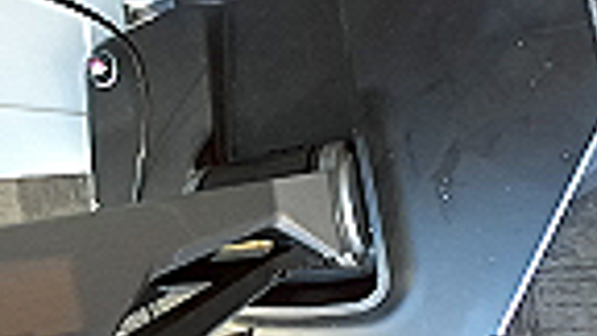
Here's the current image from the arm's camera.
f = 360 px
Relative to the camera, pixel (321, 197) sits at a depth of twenty-nine centimetres.
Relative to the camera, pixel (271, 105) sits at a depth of forty-eight centimetres.
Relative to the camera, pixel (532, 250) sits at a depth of thirty-three centimetres.
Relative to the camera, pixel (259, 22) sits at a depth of fifty-one centimetres.
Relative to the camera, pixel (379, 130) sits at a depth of forty centimetres.
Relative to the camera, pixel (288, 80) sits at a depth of forty-eight centimetres.
